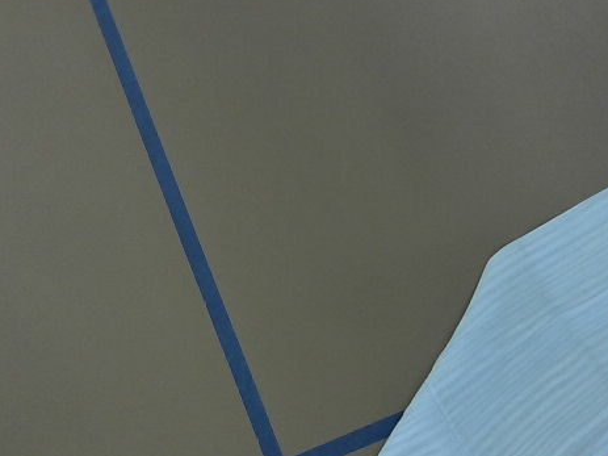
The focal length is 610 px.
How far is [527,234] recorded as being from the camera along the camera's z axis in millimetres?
347

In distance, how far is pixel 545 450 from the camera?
1.045 feet

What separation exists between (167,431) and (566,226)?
0.252 m

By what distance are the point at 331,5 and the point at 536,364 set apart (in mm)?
244

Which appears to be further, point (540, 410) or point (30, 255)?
point (30, 255)

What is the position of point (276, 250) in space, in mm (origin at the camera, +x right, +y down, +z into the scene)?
(-16, 13, 353)

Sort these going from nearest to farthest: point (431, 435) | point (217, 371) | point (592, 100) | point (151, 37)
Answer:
point (431, 435) → point (217, 371) → point (592, 100) → point (151, 37)

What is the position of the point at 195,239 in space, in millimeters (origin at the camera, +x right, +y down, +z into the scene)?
(-64, 7, 357)

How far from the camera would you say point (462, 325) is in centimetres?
33.2

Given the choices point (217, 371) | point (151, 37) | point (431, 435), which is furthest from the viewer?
point (151, 37)

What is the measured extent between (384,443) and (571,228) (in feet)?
0.528

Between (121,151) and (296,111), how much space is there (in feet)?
0.354

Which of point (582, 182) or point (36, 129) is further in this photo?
point (36, 129)

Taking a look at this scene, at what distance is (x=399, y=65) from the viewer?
37.4 centimetres

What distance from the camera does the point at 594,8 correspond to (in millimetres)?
376

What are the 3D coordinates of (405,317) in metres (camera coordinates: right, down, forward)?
(0.057, 0.050, 0.342)

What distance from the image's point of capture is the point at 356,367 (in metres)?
0.337

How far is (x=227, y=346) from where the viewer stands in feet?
1.125

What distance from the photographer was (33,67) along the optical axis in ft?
1.266

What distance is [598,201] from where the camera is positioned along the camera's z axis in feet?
1.146

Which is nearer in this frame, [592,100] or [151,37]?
[592,100]

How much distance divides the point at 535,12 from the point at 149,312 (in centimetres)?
29.2

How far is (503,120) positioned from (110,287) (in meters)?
0.250
